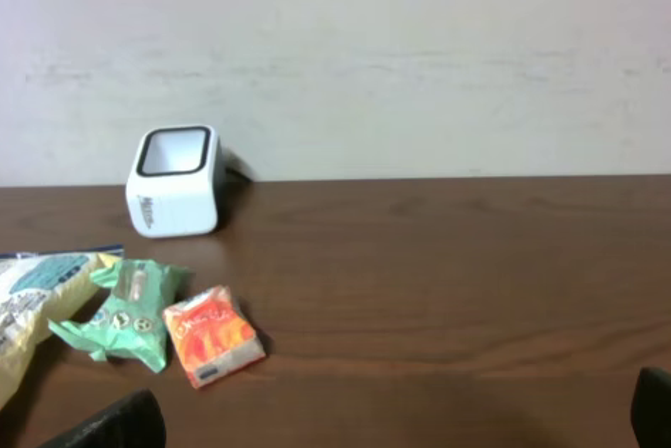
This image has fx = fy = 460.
(1) To put the white packet near x=17, y=292 dead centre, is aiming the camera a bit more to the left the correct fix?
Solution: yes
(2) Would turning the camera left swing it toward or away from the green packet near x=122, y=333?
Solution: toward
(3) To slide the white packet near x=17, y=292 until it touches the green packet near x=122, y=333, which way, right or left, must the white packet near x=17, y=292 be pushed as seen in the image?
Solution: right
